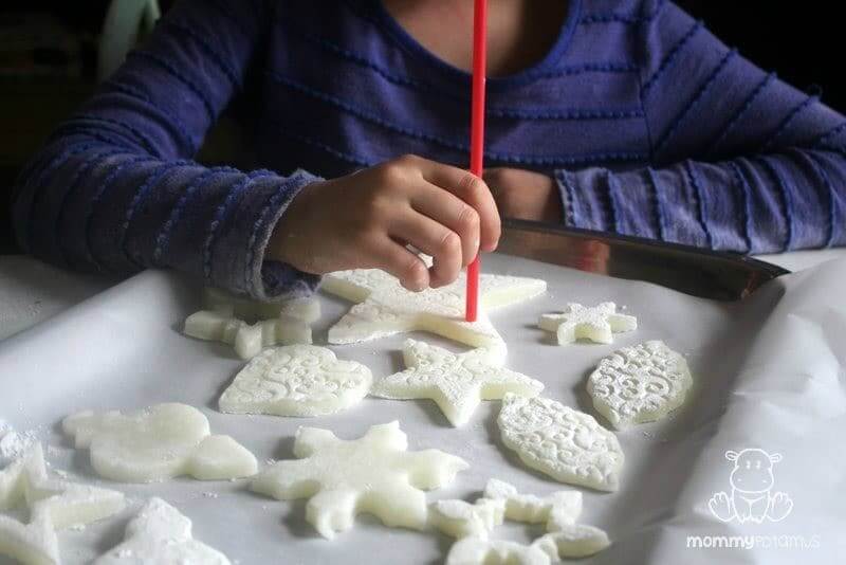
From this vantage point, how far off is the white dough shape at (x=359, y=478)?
approximately 0.544 meters

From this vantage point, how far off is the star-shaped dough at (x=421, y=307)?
approximately 0.664 meters

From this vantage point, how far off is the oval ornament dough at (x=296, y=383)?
approximately 0.603 meters

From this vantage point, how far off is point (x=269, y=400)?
approximately 0.592 meters

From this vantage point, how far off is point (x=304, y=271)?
approximately 0.660 meters

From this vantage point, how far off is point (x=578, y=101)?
approximately 0.835 meters

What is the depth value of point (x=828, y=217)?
approximately 0.770 meters

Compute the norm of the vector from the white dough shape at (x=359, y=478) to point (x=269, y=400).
approximately 0.066 meters

